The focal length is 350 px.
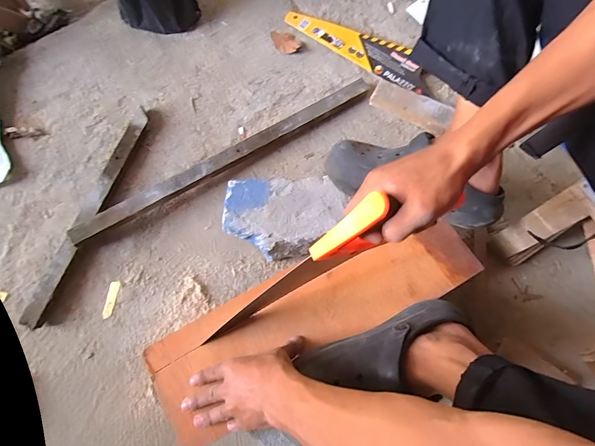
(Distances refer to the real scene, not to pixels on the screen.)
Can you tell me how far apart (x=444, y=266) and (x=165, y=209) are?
0.478m

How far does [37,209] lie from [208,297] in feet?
1.141

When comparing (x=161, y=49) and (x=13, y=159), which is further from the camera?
(x=161, y=49)

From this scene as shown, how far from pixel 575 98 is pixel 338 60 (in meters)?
0.536

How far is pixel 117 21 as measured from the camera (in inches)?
29.78

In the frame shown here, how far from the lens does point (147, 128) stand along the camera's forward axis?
665 millimetres

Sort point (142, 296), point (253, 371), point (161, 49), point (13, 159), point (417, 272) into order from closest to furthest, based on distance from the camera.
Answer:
point (253, 371) < point (417, 272) < point (142, 296) < point (13, 159) < point (161, 49)

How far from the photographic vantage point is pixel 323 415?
259 mm

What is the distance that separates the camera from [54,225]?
0.610 metres

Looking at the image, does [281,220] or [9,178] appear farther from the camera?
[9,178]

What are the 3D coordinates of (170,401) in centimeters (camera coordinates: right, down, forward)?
(-16.5, 23.2, 45.5)

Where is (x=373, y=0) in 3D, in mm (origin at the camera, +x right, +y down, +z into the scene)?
(174, -512, 808)

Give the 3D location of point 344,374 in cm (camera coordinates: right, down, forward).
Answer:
(5.4, 17.4, 40.3)

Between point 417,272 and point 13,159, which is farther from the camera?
point 13,159

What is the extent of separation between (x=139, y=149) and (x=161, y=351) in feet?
1.252

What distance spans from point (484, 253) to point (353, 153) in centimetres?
29.7

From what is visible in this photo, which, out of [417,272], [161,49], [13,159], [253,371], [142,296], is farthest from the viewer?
[161,49]

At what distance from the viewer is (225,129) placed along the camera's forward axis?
2.249ft

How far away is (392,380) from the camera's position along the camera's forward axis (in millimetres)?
385

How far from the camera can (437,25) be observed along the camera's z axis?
496 mm

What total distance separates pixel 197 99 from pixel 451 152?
0.548 m

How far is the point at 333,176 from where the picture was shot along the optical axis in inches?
21.55

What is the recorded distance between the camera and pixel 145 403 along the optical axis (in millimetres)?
534
